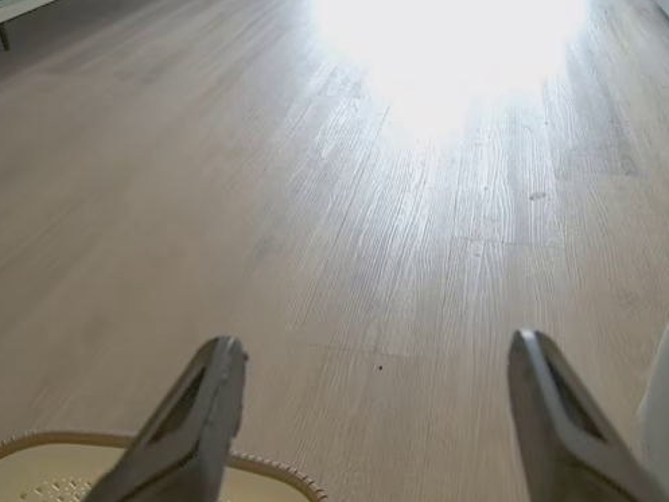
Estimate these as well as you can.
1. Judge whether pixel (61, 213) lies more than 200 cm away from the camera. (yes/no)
No.
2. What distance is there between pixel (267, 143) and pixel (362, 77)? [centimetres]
47.0
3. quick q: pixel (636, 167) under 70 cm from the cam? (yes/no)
No.
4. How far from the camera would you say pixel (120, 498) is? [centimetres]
7.7
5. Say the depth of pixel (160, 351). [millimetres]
844
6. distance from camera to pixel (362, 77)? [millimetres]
1720
